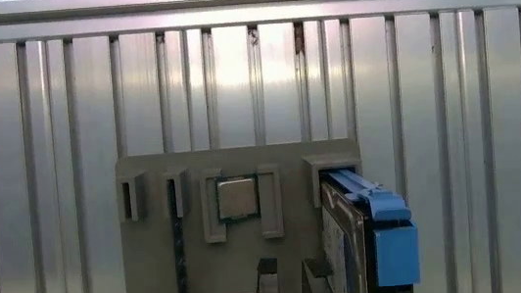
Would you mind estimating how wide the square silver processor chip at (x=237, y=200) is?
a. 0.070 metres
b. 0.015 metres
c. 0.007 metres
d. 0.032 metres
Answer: d.
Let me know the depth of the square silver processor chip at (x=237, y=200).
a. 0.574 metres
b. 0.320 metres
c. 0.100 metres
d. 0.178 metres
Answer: b.
